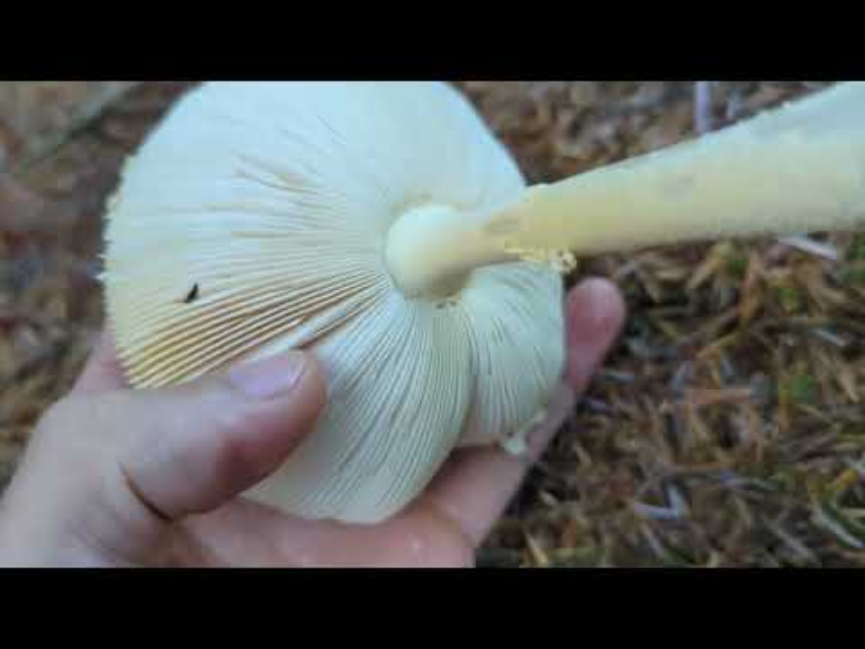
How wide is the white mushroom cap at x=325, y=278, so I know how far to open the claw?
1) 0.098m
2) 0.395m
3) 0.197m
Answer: 1
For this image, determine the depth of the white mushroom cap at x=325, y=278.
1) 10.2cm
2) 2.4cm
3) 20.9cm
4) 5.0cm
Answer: 3
